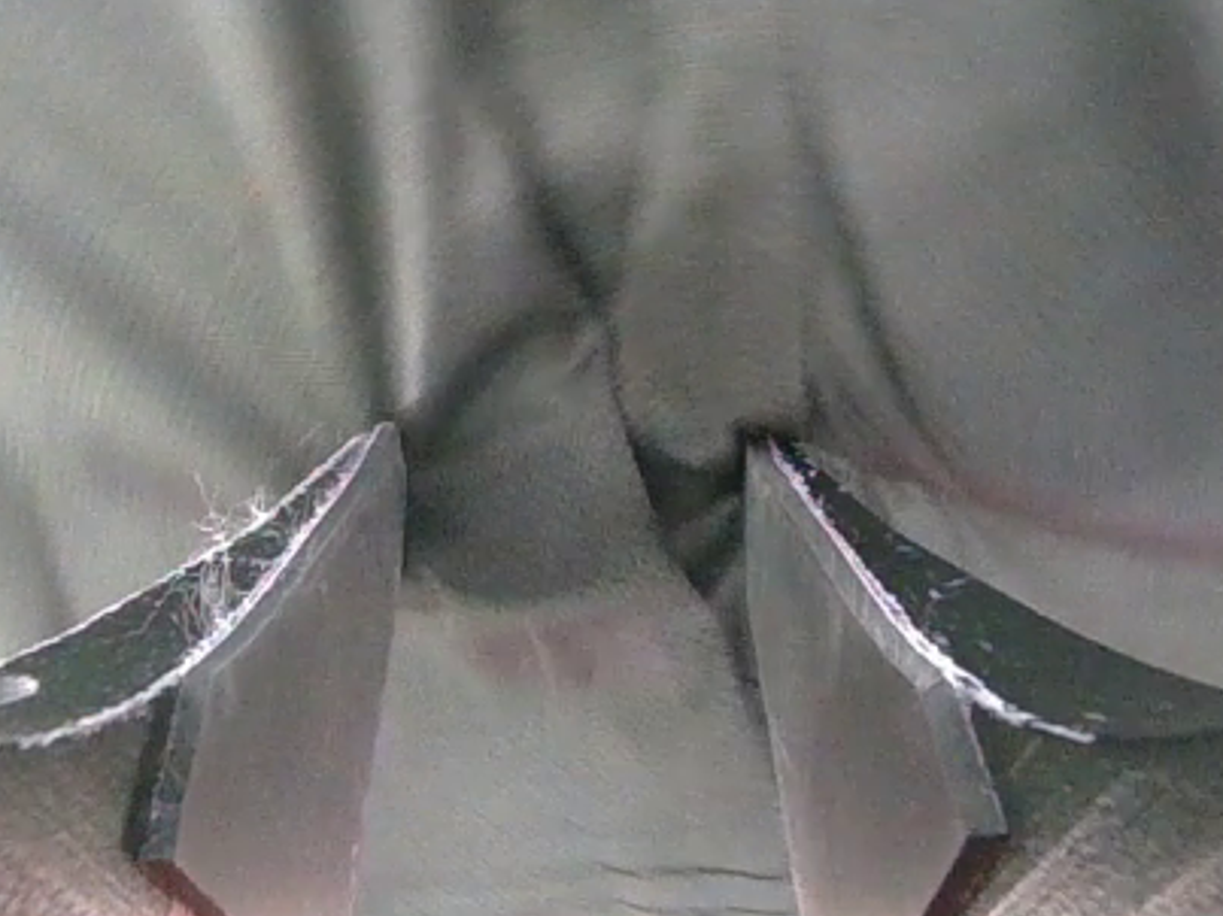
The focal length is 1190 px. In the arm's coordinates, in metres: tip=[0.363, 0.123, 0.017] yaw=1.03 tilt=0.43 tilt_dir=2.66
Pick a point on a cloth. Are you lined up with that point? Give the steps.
Cloth: at (584, 25)
Where the gripper would land: (569, 437)
Gap right in the image: about 0.002 m
Gap up in the image: about 0.053 m
Image right, in the arm's axes = (cos(yaw), sin(yaw)) = (cos(1.03), sin(1.03)) = (0.515, 0.857)
Image up, in the arm's axes = (-sin(yaw), cos(yaw)) = (-0.857, 0.515)
Move = gap right * image right + gap up * image up = 0.002 * (0.515, 0.857) + 0.053 * (-0.857, 0.515) = (-0.044, 0.029) m
New position = tip + move = (0.363, 0.123) + (-0.044, 0.029) = (0.319, 0.152) m
Length of the move = sqrt((-0.044)^2 + 0.029^2) = 0.053 m
Lined up (within 0.02 m)? 0.053 >= 0.02, so no
